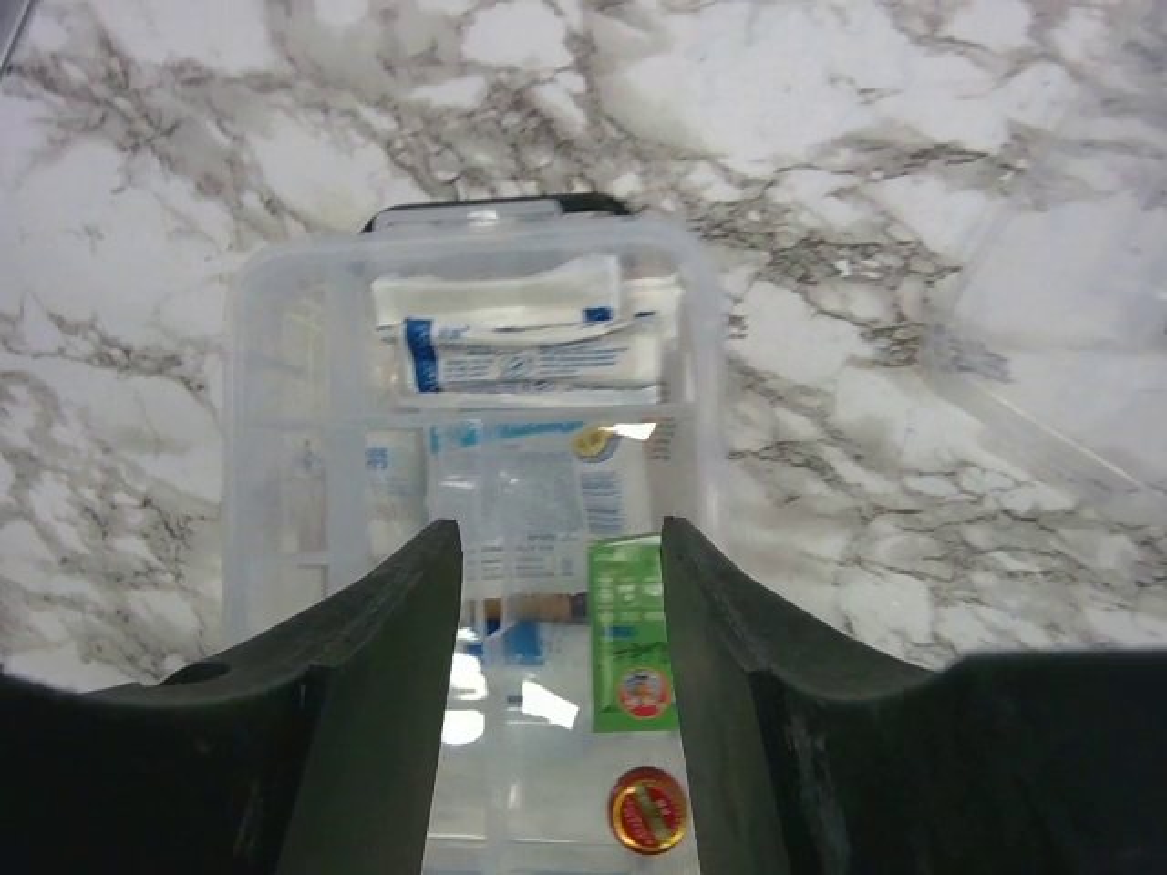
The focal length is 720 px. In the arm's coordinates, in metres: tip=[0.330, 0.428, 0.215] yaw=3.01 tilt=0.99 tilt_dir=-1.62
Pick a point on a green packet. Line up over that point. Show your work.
Green packet: pixel (633, 700)
Spot straight below the gripper: (611, 530)
Offset right in the picture ≈ 0.011 m
Offset up in the picture ≈ -0.051 m
Picture right, in the arm's axes = (cos(yaw), sin(yaw)) = (cos(3.01), sin(3.01)) = (-0.991, 0.131)
Picture up, in the arm's axes = (-sin(yaw), cos(yaw)) = (-0.131, -0.991)
Move = offset right × picture right + offset up × picture up = 0.011 × (-0.991, 0.131) + (-0.051) × (-0.131, -0.991) = (-0.004, 0.052) m
Target = tip + move = (0.330, 0.428) + (-0.004, 0.052) = (0.326, 0.480) m
Length of the move = √((-0.004)² + 0.052²) = 0.052 m
Already lined up (within 0.02 m)? 0.052 ≥ 0.02, so no
